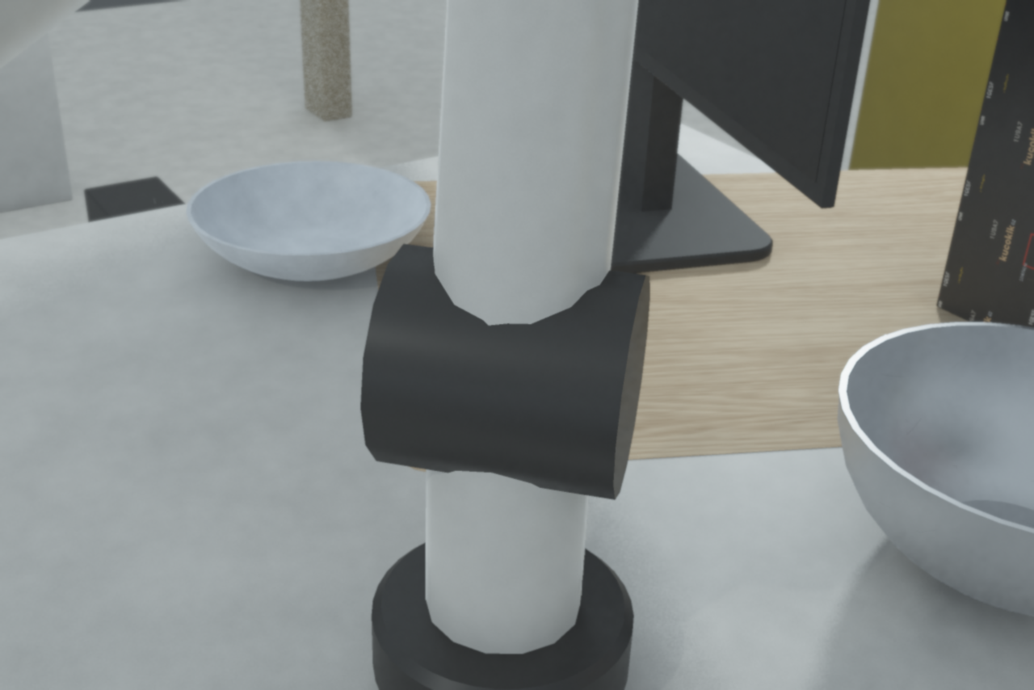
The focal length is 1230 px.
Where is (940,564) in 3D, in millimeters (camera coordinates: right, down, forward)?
(183, 94, 529)

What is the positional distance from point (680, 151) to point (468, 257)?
700 millimetres

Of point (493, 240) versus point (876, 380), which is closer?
point (493, 240)

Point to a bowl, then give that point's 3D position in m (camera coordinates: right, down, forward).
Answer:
[308,218], at (-0.153, -0.093, 0.901)

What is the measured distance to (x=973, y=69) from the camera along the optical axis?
271.1cm

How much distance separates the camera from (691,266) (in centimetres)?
86.5

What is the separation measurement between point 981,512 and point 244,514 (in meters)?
0.34

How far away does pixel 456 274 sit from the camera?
0.41 m

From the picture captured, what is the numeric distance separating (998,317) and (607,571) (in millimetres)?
399

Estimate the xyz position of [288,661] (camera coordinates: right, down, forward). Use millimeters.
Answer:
(-96, 133, 517)

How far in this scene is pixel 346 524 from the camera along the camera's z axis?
23.61 inches

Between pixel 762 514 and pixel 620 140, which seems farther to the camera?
pixel 762 514

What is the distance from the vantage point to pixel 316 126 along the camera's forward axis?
3804 mm

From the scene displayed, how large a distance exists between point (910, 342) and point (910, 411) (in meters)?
0.04

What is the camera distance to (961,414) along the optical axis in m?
0.65

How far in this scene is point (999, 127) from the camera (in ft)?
2.48

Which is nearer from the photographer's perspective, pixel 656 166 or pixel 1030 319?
pixel 1030 319

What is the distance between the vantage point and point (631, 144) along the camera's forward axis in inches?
36.75
